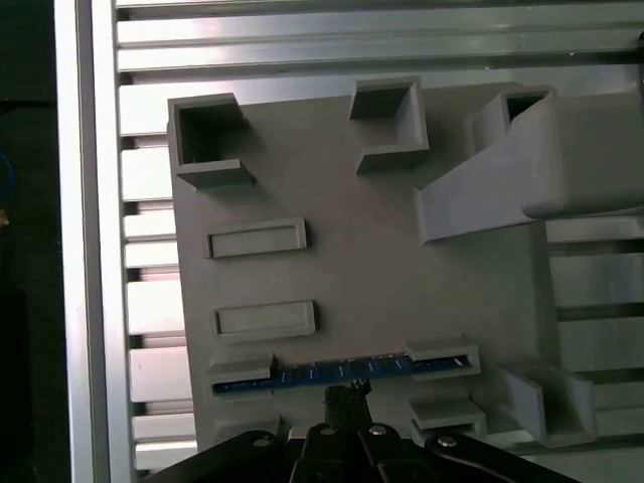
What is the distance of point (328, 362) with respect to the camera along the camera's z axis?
0.23 meters

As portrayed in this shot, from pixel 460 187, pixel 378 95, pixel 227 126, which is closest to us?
pixel 460 187

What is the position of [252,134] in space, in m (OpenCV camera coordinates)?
(-0.040, -0.066, 0.235)

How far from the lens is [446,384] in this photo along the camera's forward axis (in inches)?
9.13

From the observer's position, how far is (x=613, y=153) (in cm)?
9.6

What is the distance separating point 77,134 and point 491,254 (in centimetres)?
25.8

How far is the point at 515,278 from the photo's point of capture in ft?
0.77

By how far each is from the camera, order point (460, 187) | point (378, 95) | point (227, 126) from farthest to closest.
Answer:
point (227, 126) > point (378, 95) > point (460, 187)

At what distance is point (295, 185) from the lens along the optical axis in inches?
9.19

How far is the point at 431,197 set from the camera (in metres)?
0.21

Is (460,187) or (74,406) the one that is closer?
(460,187)

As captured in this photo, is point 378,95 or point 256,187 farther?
point 256,187

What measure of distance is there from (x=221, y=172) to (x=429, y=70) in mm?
144

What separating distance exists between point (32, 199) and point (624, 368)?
1296 millimetres

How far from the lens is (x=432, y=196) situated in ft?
0.69

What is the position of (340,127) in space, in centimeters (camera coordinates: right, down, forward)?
(1.2, -7.1, 23.5)

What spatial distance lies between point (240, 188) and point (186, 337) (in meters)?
0.09

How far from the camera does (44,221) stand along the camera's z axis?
107.2 cm

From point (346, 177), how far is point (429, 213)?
0.05 meters

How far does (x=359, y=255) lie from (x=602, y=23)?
0.697 ft

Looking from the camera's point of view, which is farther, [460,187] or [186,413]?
[186,413]

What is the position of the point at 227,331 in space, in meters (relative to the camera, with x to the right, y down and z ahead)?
(-0.051, 0.047, 0.221)

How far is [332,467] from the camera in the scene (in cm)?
9.4
